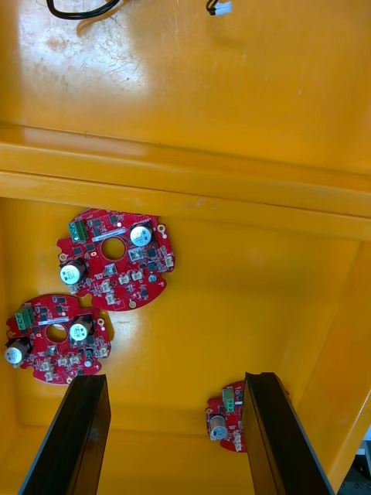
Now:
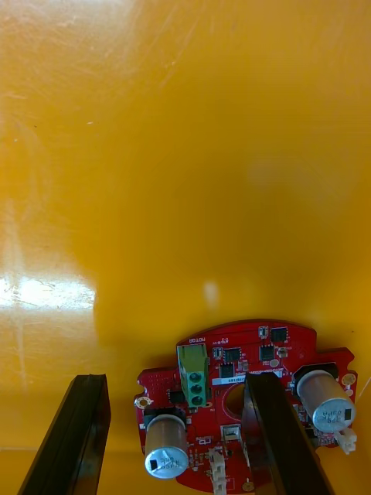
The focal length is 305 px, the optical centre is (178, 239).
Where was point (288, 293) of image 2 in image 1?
[262, 371]
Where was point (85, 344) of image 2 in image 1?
[189, 388]
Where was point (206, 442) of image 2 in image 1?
[233, 428]
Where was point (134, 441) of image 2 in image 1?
[202, 429]
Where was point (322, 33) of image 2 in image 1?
[266, 305]
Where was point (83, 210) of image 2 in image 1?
[195, 347]
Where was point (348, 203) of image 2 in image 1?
[280, 343]
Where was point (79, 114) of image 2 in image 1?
[198, 324]
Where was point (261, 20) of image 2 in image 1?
[249, 303]
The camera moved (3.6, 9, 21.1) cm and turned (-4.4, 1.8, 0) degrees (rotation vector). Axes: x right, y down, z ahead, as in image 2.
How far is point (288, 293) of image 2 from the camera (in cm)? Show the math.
Match in image 1: (262, 371)
Lens distortion: small
Without the rotation = (262, 371) rotated by (4.4, -1.8, 0) degrees = (249, 343)
Disparity in y = 343 - 293 = 50 px
Pixels from centre = 343 - 239 = 104 px
Depth = (focal length * move down - pixels from centre * move ahead) / disparity = (305 * 9 - 104 * 21.1) / 50 = (2745 - 2194.4) / 50 = 550.6 / 50 = 11.0 cm
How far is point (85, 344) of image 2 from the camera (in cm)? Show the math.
Match in image 1: (189, 388)
Lens distortion: small
Without the rotation = (189, 388) rotated by (4.4, -1.8, 0) degrees = (179, 360)
Disparity in x = 179 - 85 = 94 px
Pixels from centre = 179 - 178 = 1 px
Depth = (focal length * move right - pixels from centre * move ahead) / disparity = (305 * 3.6 - 1 * 21.1) / 94 = (1098 - 21.1) / 94 = 1076.9 / 94 = 11.5 cm
